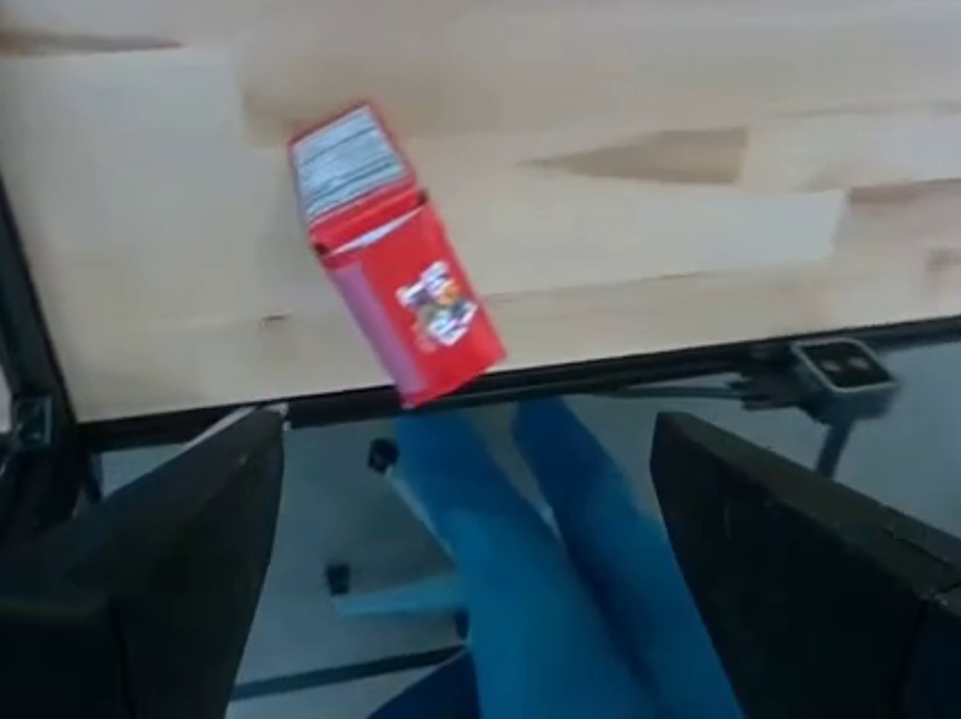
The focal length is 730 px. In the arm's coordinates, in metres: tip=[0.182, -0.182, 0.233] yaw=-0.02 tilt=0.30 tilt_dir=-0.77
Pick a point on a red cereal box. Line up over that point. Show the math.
Red cereal box: at (373, 224)
Going straight down, the gripper lands at: (310, 71)
Error right in the image ≈ 0.005 m
Error up in the image ≈ -0.020 m
Image right, in the arm's axes = (cos(yaw), sin(yaw)) = (cos(-0.02), sin(-0.02)) = (1.000, -0.020)
Image up, in the arm's axes = (-sin(yaw), cos(yaw)) = (0.020, 1.000)
Move = error right × image right + error up × image up = 0.005 × (1.000, -0.020) + (-0.020) × (0.020, 1.000) = (0.005, -0.020) m
Goal = tip + move = (0.182, -0.182) + (0.005, -0.020) = (0.187, -0.202) m
Length of the move = √(0.005² + (-0.020)²) = 0.021 m
Lined up before moving (within 0.02 m)? 0.021 ≥ 0.02, so no
